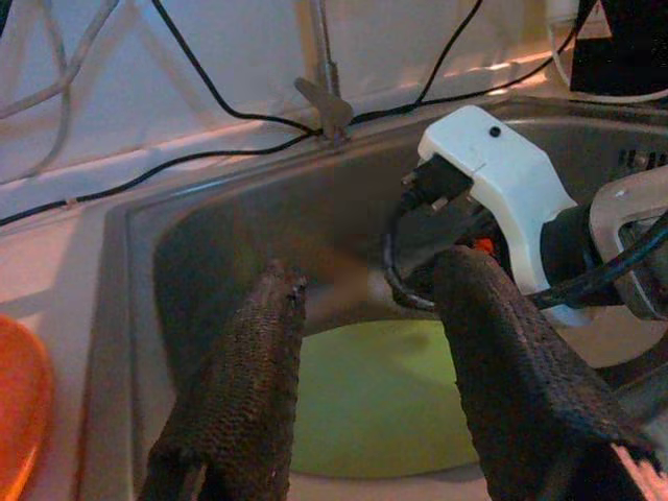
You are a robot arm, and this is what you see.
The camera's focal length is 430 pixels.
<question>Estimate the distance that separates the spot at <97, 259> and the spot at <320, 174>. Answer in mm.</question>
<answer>~233 mm</answer>
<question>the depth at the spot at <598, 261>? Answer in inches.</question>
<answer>~6.7 in</answer>
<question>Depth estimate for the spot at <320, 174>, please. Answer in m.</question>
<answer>~0.461 m</answer>
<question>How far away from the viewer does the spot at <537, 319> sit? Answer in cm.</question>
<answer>~7.1 cm</answer>
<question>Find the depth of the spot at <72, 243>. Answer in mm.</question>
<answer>~360 mm</answer>
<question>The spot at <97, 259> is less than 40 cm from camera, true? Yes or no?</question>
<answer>Yes</answer>
